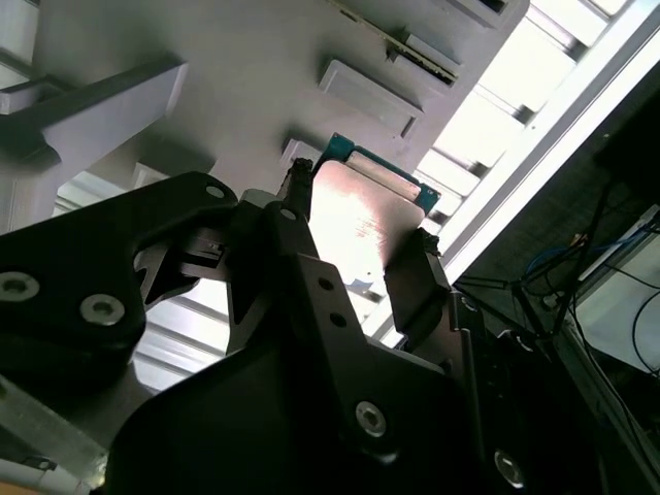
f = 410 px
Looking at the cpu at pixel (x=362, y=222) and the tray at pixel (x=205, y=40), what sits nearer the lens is the cpu.
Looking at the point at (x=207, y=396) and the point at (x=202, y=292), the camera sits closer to the point at (x=207, y=396).
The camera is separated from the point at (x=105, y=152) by 0.171 m.
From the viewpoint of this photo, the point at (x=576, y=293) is 1.204 m away.
